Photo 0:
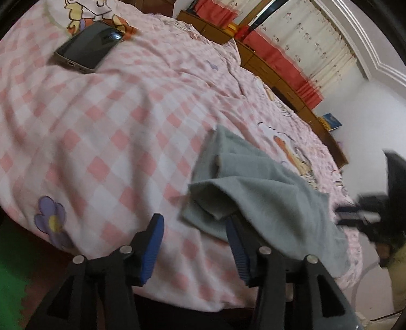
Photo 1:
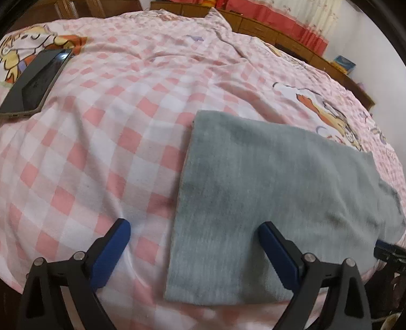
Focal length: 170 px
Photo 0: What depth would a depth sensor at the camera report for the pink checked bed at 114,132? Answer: 13.5 cm
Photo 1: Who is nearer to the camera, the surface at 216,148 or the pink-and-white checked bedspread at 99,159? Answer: The pink-and-white checked bedspread at 99,159
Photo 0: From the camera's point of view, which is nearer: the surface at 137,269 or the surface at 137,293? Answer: The surface at 137,269
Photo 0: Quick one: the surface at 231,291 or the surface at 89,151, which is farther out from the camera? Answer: The surface at 231,291
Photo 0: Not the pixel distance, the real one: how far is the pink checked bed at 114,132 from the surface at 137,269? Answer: 11.9 cm
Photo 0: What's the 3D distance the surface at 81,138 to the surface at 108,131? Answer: 2.7 cm
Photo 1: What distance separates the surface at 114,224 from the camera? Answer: 7.9 cm
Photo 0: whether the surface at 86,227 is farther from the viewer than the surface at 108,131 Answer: No
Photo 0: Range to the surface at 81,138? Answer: 11.2 cm
